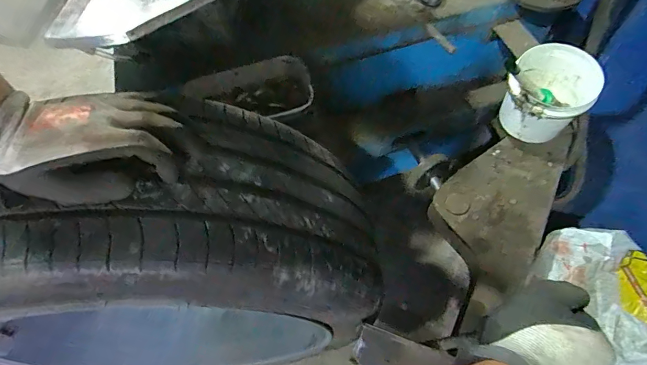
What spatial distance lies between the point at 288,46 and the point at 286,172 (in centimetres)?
26.9

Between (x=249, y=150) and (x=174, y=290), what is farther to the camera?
(x=249, y=150)

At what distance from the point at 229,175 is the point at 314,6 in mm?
414

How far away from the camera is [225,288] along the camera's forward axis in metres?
0.354

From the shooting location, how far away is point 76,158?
1.052ft

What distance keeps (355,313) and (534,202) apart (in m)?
0.380

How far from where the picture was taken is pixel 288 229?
15.56 inches

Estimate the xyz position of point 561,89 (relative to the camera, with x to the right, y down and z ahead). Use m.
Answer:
(0.401, -0.156, 0.640)

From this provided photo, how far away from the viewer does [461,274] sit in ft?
3.006

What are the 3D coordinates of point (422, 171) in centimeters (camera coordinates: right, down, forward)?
(18.7, -2.1, 72.0)

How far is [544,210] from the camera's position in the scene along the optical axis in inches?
25.08

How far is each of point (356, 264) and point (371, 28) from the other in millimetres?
389

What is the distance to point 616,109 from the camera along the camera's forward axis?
718 mm

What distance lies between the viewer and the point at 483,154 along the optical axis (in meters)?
0.710

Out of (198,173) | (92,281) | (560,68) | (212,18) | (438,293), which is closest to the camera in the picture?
(92,281)

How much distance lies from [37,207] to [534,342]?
40.8 cm

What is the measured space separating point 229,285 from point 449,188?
0.462 m

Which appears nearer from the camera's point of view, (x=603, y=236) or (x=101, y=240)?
(x=101, y=240)

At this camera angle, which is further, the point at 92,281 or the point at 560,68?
the point at 560,68

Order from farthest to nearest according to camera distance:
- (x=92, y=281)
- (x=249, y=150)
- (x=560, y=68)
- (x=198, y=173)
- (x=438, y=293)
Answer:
(x=438, y=293)
(x=560, y=68)
(x=249, y=150)
(x=198, y=173)
(x=92, y=281)

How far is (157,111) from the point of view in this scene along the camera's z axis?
36.2 cm

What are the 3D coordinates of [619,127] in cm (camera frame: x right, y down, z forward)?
(56.4, -10.5, 72.5)

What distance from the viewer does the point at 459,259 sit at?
927mm
